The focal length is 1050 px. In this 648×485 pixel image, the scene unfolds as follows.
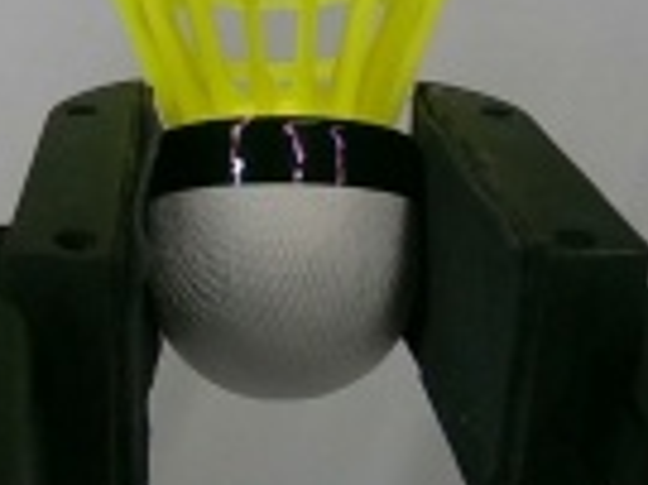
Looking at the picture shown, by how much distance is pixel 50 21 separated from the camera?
20.6 cm

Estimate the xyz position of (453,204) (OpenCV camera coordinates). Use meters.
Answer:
(0.010, -0.003, 0.084)

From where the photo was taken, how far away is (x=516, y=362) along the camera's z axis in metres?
0.075

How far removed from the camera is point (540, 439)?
75mm

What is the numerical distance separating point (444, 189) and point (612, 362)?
2.0 cm

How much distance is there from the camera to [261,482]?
0.517 ft

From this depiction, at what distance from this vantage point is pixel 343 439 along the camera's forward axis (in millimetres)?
160

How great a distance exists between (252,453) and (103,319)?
9.1 centimetres

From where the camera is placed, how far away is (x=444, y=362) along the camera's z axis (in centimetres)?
8.8

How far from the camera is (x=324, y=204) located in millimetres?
82

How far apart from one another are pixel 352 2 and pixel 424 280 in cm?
2.4

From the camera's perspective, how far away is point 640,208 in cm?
17.7

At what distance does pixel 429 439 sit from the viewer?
160 mm

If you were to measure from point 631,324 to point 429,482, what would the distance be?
8.8 cm

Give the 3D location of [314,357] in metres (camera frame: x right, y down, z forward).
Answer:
(-0.001, 0.009, 0.086)

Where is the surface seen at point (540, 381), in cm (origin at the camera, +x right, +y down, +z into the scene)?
(1.5, 0.9, 7.4)

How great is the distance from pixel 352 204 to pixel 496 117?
1.7 centimetres
